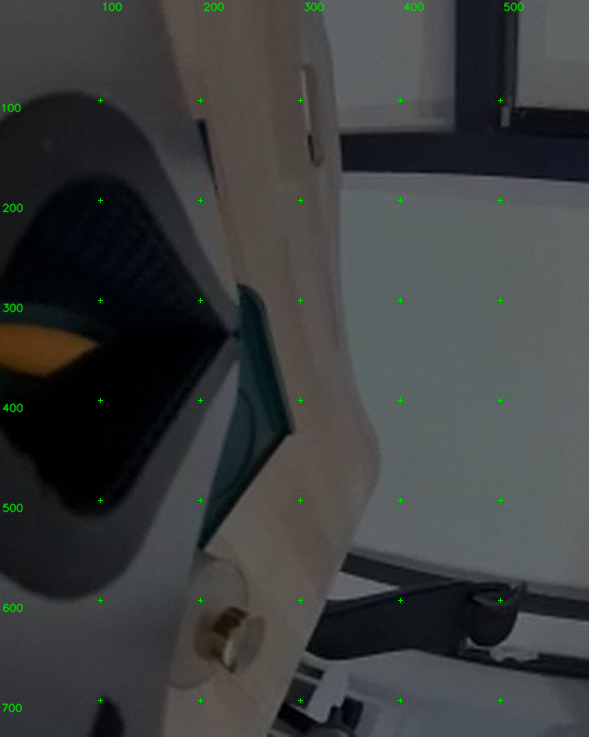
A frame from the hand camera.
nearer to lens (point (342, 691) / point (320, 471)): point (320, 471)
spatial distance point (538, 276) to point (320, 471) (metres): 0.584
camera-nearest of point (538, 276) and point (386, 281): point (538, 276)
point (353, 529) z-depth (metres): 0.746
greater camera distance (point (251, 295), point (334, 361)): point (334, 361)
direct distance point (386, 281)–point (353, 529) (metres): 0.542
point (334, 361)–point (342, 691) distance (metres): 2.021
